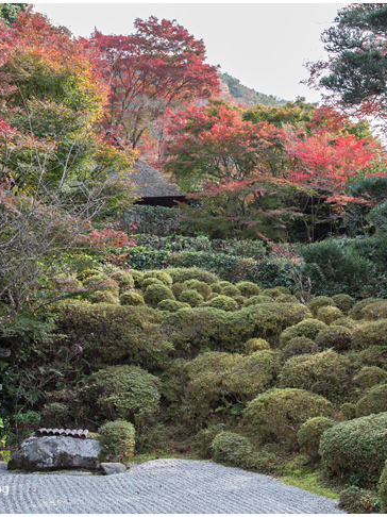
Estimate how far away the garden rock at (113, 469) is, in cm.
598.0
